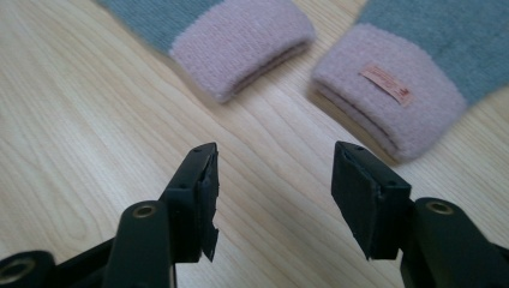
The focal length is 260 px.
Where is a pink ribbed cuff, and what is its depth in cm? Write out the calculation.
Position in the image: (407, 127)
Edge pixels: (338, 41), (440, 133)
Span in the image = sqrt((440 - 338)**2 + (133 - 41)**2) = 137 px
Actual span ~ 8.1 cm
Distance = focal length * actual span / span in the image = 260 * 8.1 / 137 = 15.4 cm
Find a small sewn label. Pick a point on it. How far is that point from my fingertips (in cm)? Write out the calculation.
Where the fingertips would meet: at (274, 159), depth ~ 11.2 cm
Small sewn label: at (377, 75), depth ~ 15.2 cm
Ahead = object depth - fingertip depth = 15.2 - 11.2 = 4.0 cm
Right of the fingertips ~ 6.3 cm
Down from the fingertips ~ -4.7 cm
Total distance = sqrt(ahead**2 + right**2 + down**2) = sqrt(4.0**2 + 6.3**2 + (-4.7)**2) = 8.8 cm
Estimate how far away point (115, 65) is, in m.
0.176
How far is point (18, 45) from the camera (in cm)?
18.2
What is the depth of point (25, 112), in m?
0.168
